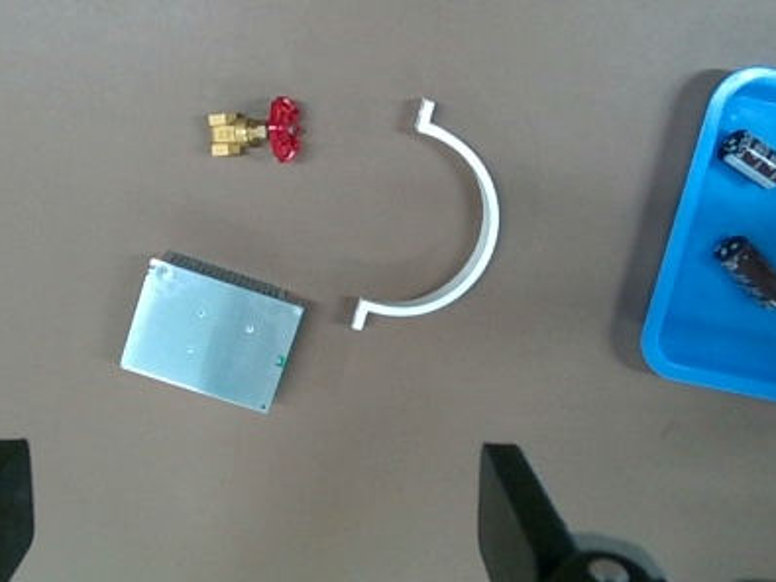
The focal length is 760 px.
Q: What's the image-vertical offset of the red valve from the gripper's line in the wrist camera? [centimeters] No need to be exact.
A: up 9 cm
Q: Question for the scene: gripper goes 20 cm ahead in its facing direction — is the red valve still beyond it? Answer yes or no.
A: yes
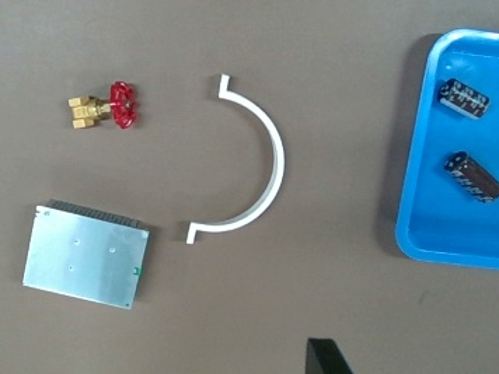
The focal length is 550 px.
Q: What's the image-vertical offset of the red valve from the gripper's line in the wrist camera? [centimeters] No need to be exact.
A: up 8 cm
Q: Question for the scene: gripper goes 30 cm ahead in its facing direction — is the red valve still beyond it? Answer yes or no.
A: yes
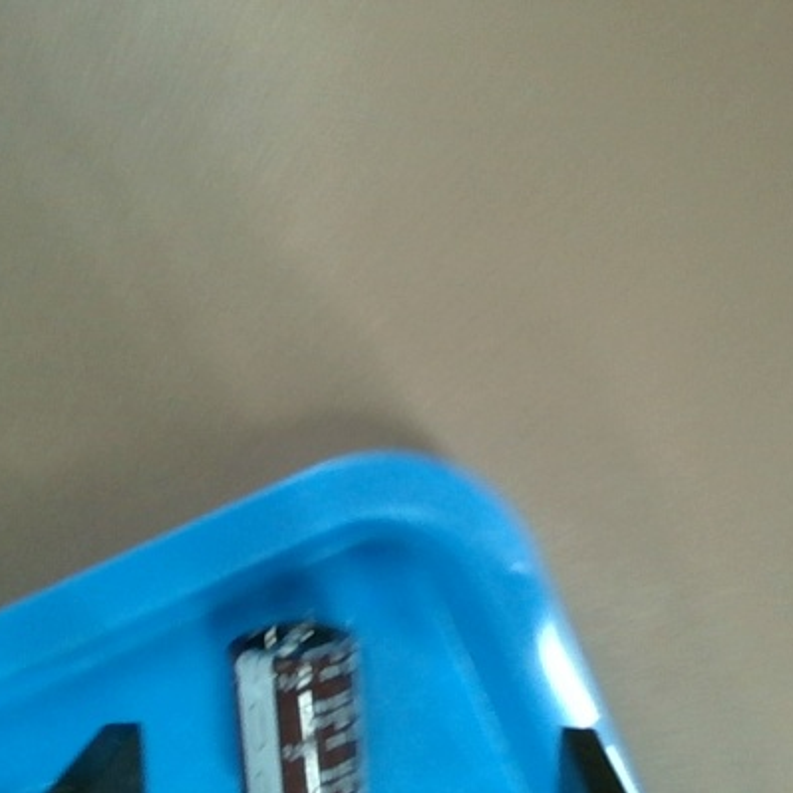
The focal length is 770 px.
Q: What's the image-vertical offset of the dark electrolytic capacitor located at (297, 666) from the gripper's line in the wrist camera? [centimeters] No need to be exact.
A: up 2 cm
